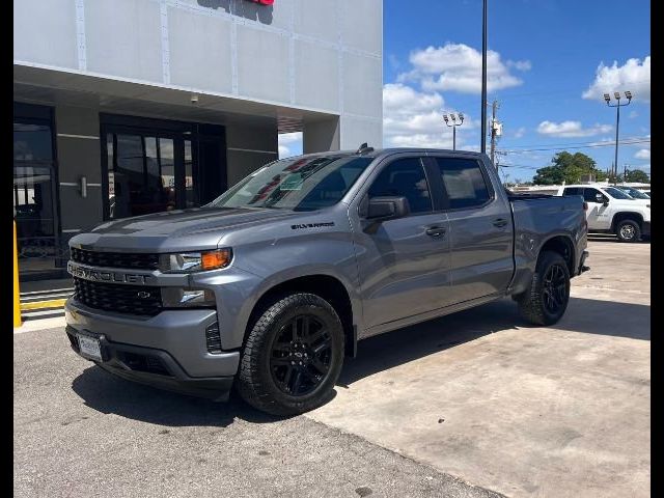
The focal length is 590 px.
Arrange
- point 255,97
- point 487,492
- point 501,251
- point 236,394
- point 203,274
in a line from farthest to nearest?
1. point 255,97
2. point 501,251
3. point 236,394
4. point 203,274
5. point 487,492

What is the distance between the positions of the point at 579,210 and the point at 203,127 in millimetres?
9662

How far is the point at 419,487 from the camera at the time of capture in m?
3.18

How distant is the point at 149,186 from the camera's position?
1355 cm

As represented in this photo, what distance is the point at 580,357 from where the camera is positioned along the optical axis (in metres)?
5.45

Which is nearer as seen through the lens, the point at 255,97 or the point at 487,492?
the point at 487,492

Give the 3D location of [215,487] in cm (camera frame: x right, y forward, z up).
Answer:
(-64, 325, -131)

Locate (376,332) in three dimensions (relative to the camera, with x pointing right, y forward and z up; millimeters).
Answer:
(354, 4746, -671)

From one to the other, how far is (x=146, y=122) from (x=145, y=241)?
400 inches

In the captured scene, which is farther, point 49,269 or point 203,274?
point 49,269

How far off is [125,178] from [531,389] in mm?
10805

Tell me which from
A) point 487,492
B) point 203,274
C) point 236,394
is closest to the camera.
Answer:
point 487,492

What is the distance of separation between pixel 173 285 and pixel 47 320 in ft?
16.3

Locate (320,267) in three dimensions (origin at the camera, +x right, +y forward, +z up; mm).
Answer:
(-85, 4215, -129)

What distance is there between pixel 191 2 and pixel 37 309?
18.0ft

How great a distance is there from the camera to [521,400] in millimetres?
4375

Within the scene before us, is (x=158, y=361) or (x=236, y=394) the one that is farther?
(x=236, y=394)

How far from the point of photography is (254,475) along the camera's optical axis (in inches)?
133

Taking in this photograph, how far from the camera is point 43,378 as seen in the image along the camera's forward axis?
534 cm

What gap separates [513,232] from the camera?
605cm

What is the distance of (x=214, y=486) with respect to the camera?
326 cm

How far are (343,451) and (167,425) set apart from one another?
1.32 m

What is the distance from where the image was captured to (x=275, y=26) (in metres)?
11.1
